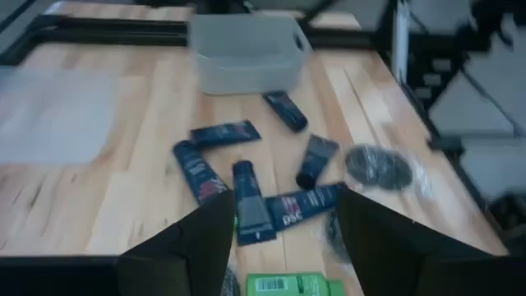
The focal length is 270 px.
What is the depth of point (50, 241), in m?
0.293
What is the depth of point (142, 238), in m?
0.303
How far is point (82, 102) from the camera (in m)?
0.436
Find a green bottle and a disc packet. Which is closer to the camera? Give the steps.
Green bottle: pixel (283, 284), depth ~ 25.7 cm
Disc packet: pixel (378, 164), depth ~ 38.4 cm
Comparison: 25.7 < 38.4
Closer: green bottle
